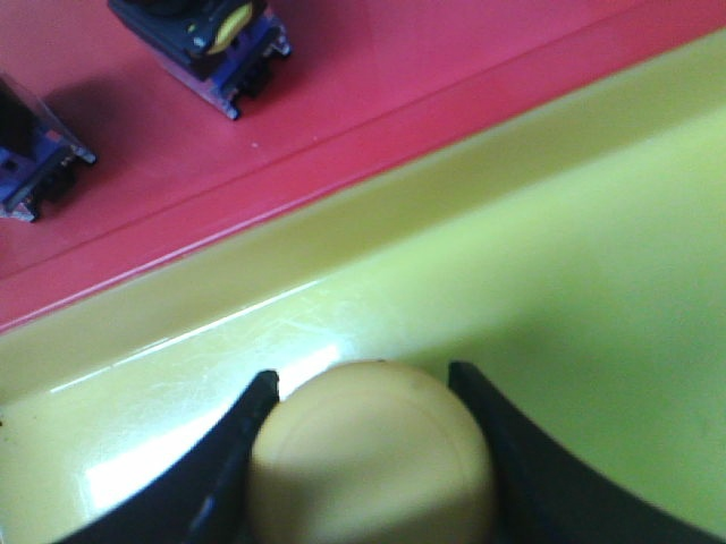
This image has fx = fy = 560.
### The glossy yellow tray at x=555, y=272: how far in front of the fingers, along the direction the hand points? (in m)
0.052 m

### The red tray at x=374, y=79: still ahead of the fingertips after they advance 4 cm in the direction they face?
yes

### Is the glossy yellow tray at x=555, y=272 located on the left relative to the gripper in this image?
no

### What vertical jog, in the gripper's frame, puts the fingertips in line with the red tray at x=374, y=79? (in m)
up 0.062 m

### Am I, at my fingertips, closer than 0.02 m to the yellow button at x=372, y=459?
no

